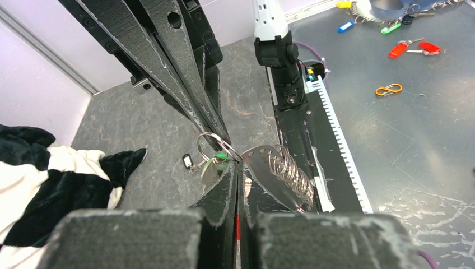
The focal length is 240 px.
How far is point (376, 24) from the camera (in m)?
0.640
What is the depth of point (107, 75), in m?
0.962
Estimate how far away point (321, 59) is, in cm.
63.6
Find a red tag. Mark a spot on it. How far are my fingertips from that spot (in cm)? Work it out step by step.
Where the fingertips would meet: pixel (238, 165), depth ≈ 14.9 cm
Red tag: pixel (400, 49), depth ≈ 56.3 cm
Forward = object depth - fingertip depth = 56.3 - 14.9 = 41.4 cm
Right of the fingertips ≈ 37.5 cm
Down from the fingertips ≈ -22.1 cm
Distance = √(forward² + right² + down²) = √(41.4² + 37.5² + (-22.1)²) = 60.1 cm
